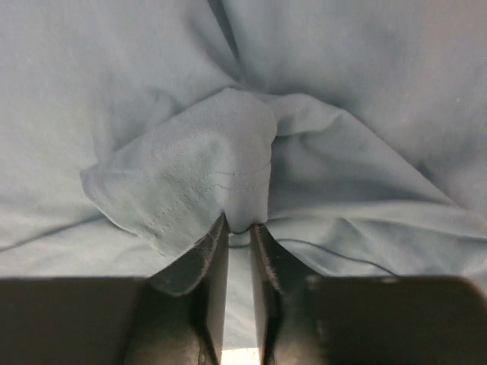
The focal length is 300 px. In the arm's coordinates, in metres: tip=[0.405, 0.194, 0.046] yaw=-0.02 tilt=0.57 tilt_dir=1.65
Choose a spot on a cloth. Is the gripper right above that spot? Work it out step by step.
Cloth: at (325, 121)
Going straight down, the gripper lands at: (238, 224)
Error right in the picture ~ 0.043 m
Error up in the picture ~ 0.049 m
Picture right, in the arm's axes = (cos(yaw), sin(yaw)) = (cos(-0.02), sin(-0.02)) = (1.000, -0.020)
Picture up, in the arm's axes = (-sin(yaw), cos(yaw)) = (0.020, 1.000)
Move = error right * picture right + error up * picture up = 0.043 * (1.000, -0.020) + 0.049 * (0.020, 1.000) = (0.044, 0.048) m
Target = tip + move = (0.405, 0.194) + (0.044, 0.048) = (0.449, 0.242) m
Distance to move = sqrt(0.044**2 + 0.048**2) = 0.065 m
Lined up (within 0.02 m)? 0.065 >= 0.02, so no
